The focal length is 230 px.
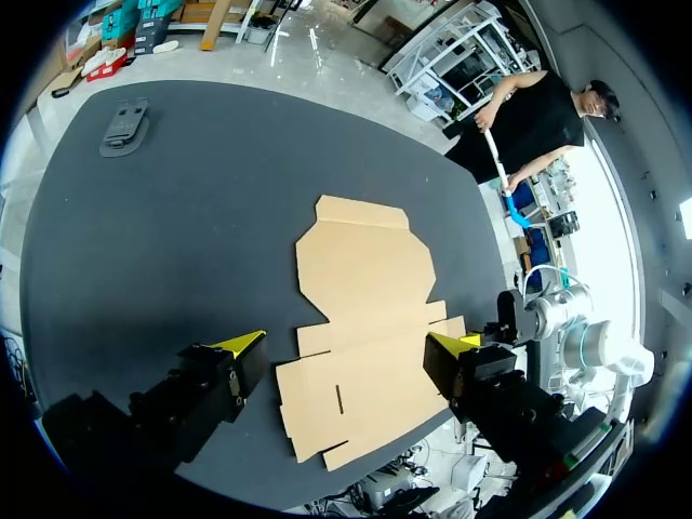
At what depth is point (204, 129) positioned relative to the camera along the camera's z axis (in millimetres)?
251

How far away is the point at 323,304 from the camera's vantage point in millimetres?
283

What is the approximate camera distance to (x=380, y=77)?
2320 millimetres

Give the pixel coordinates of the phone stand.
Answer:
[124, 122]

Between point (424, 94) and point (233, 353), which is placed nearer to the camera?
point (233, 353)

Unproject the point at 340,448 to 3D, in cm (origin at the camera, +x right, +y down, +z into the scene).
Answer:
(-1.1, 26.4, 22.7)

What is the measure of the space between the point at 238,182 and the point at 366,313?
0.819 ft

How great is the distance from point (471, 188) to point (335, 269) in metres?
0.647

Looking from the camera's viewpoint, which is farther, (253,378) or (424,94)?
(424,94)

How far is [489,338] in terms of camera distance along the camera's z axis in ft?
1.163

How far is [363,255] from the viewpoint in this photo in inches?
13.38

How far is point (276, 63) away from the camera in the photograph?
140.5 centimetres

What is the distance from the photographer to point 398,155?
48.2 centimetres

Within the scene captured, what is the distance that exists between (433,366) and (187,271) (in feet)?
0.801

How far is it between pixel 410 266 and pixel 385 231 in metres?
0.076

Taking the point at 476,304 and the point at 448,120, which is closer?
the point at 476,304

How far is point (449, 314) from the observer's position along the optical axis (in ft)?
1.381

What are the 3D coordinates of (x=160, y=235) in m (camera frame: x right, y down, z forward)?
(-0.212, -0.021, 0.194)
